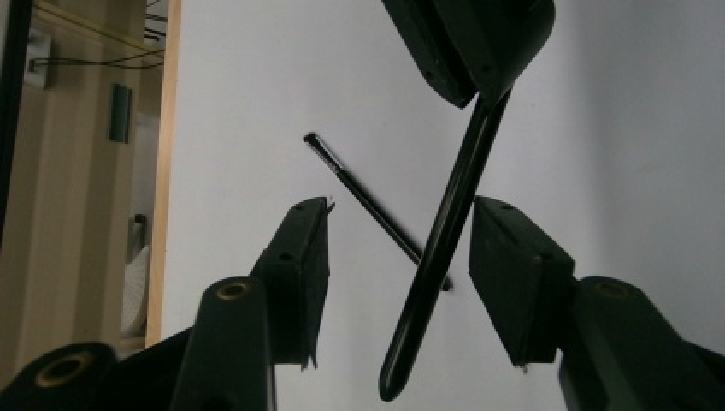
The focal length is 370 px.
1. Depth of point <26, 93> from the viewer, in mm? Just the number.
1147
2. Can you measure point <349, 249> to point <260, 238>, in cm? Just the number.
9.7
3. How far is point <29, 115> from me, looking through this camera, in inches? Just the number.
45.1
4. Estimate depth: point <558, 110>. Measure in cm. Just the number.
16.6
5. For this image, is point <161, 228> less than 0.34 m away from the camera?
nope
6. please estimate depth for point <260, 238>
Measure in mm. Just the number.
300
